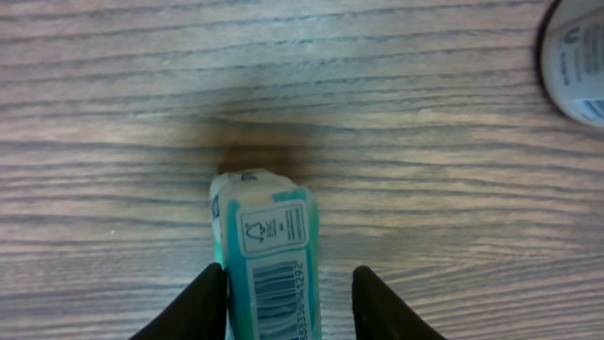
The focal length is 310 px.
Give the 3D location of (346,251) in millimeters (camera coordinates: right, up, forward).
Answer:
(22, -38, 139)

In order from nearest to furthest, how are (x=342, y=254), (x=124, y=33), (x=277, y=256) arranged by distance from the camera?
1. (x=277, y=256)
2. (x=124, y=33)
3. (x=342, y=254)

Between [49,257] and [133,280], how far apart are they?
0.115 ft

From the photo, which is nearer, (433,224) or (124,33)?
(124,33)

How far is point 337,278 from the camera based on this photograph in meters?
0.14

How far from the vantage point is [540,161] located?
14.1 cm

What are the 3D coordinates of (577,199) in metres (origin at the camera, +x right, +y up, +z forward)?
(0.134, -0.015, 0.146)

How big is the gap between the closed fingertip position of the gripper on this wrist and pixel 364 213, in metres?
0.05

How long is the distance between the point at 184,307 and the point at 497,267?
14.7cm

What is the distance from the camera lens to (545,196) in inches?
5.66

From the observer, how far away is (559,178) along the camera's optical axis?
5.63 inches

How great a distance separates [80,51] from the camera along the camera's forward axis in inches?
4.57

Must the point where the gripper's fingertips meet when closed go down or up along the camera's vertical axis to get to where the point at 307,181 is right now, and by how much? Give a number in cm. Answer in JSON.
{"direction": "up", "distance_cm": 2.9}

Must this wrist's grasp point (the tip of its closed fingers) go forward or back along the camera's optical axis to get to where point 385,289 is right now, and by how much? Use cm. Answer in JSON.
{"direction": "back", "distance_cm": 1.9}

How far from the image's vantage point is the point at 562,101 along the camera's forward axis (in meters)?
0.13

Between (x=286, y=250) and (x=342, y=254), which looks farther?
(x=342, y=254)

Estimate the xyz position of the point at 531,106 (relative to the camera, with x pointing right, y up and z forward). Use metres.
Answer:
(0.104, 0.028, 0.136)

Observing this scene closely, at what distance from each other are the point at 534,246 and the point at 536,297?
0.03 m

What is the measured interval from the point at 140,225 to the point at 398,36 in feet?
0.44

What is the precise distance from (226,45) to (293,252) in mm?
85

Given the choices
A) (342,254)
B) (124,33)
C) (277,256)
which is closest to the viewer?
(277,256)

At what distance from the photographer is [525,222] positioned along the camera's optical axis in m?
0.14

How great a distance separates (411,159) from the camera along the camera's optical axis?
13.5 centimetres

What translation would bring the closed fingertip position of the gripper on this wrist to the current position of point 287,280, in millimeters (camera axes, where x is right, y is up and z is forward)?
(-3, 4, -10)

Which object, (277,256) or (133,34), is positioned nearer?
(277,256)

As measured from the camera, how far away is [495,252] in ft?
0.48

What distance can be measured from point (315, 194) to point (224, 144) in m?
0.04
